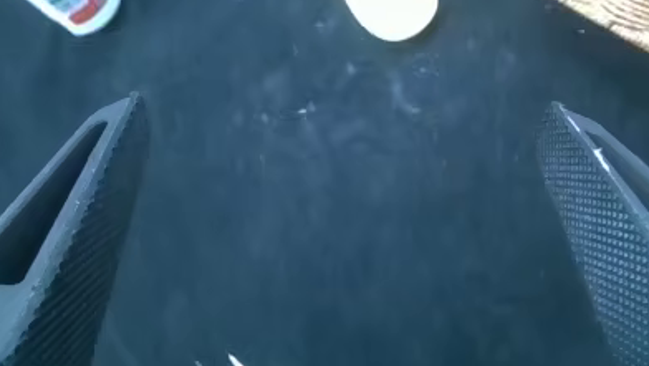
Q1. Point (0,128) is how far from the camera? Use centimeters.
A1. 36.4 cm

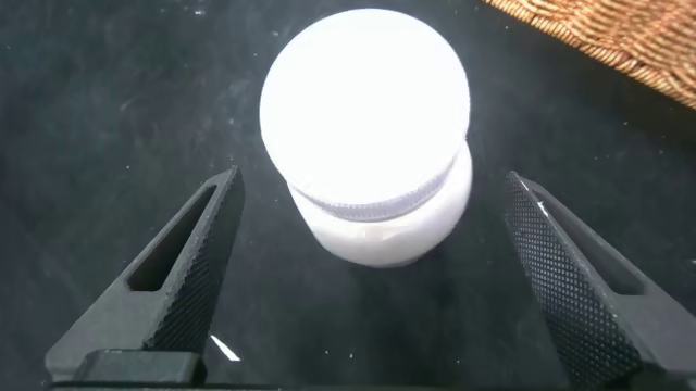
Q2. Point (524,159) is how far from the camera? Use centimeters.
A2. 20.0 cm

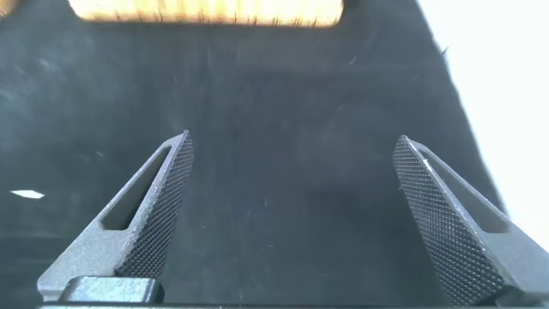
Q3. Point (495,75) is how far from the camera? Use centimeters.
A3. 36.7 cm

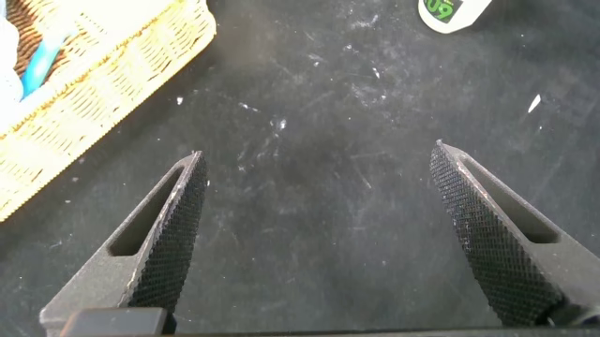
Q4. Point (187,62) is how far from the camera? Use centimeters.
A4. 27.1 cm

